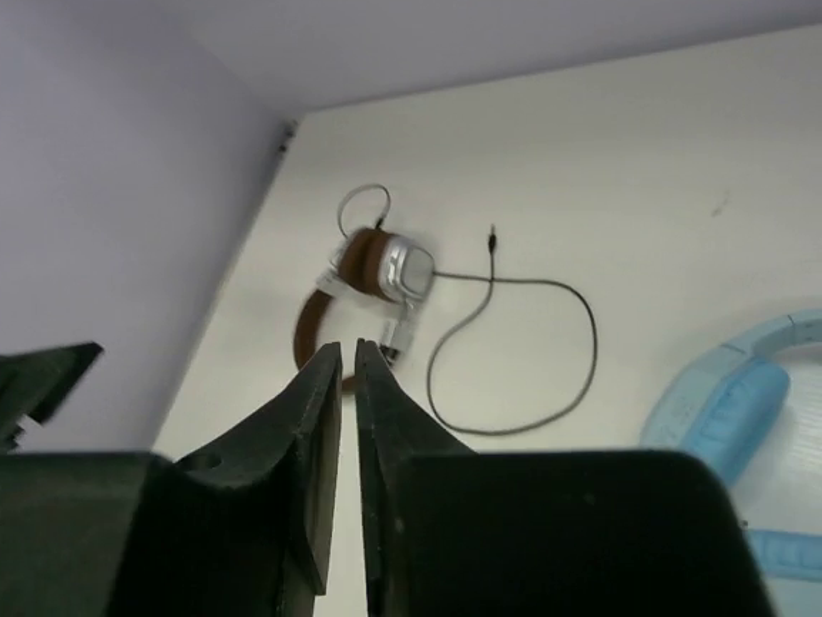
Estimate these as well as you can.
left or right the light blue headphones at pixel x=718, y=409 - Right.
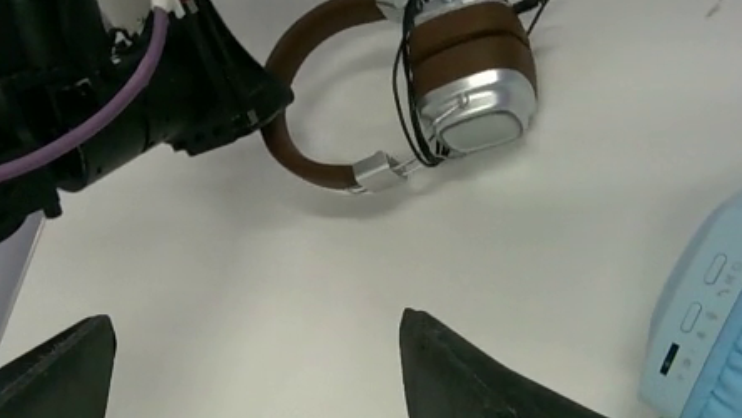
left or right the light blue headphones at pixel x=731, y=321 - Right.
